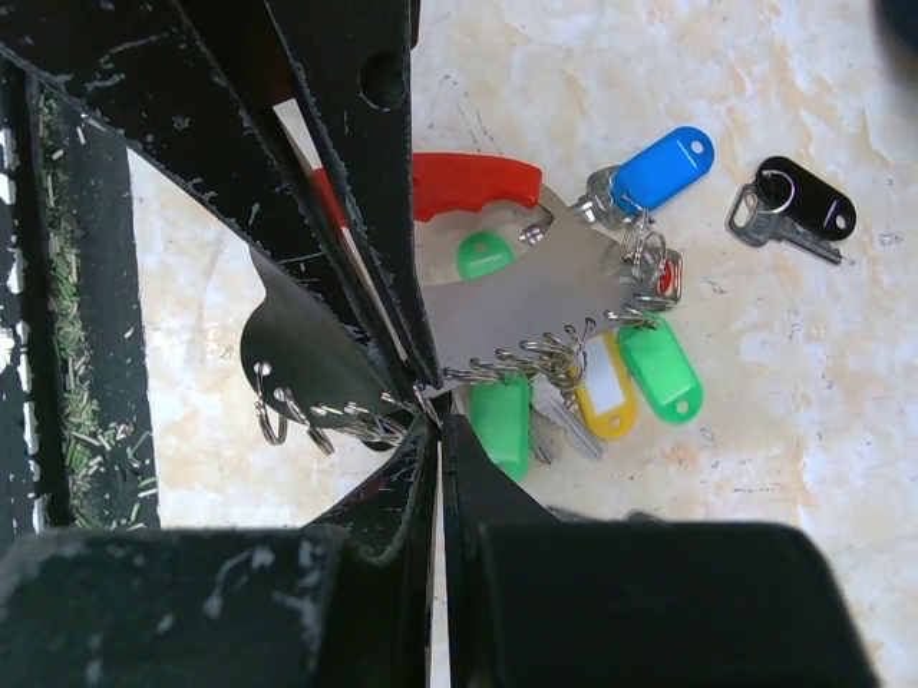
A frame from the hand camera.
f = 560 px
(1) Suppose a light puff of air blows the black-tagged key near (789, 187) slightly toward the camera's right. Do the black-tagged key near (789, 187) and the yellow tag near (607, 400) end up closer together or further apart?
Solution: further apart
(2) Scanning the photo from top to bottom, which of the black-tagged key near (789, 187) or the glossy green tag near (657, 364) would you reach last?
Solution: the glossy green tag
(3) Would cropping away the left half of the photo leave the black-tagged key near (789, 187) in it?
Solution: yes
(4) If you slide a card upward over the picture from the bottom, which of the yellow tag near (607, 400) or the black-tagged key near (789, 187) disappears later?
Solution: the black-tagged key
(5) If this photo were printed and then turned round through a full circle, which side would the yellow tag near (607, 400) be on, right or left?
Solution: right
